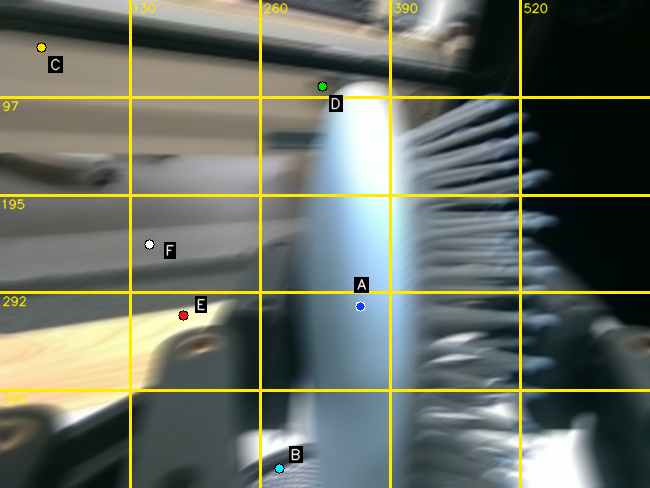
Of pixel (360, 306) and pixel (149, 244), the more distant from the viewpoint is pixel (149, 244).
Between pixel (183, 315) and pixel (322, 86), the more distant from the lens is pixel (322, 86).
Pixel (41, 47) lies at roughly 1.02 meters from the camera.
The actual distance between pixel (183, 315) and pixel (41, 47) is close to 0.96 meters.
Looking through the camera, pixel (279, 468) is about 0.16 meters away.
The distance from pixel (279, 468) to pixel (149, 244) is 1.41 meters.
